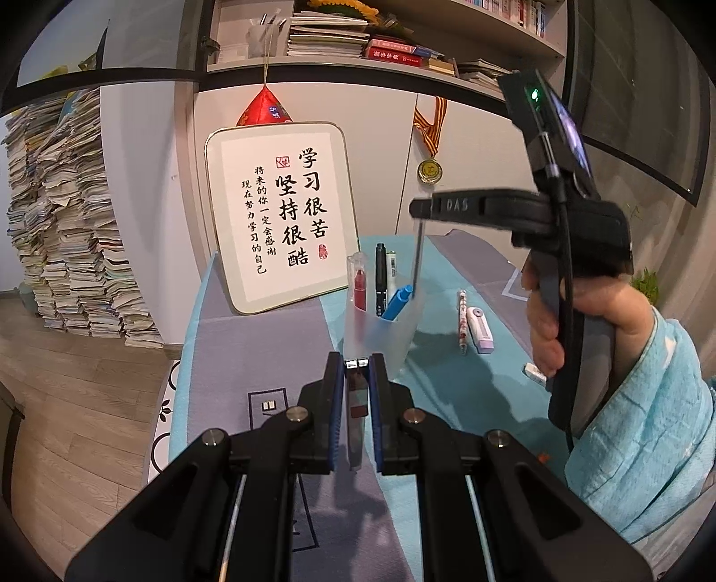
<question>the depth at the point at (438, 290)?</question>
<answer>0.417m</answer>
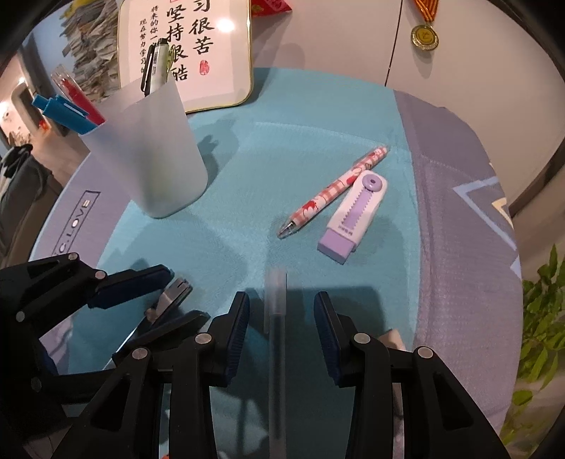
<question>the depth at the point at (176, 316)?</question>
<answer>0.123m</answer>
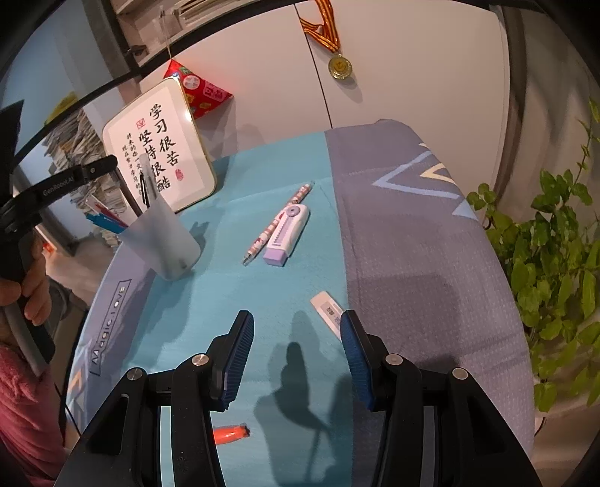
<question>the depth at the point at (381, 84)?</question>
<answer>0.419m</answer>
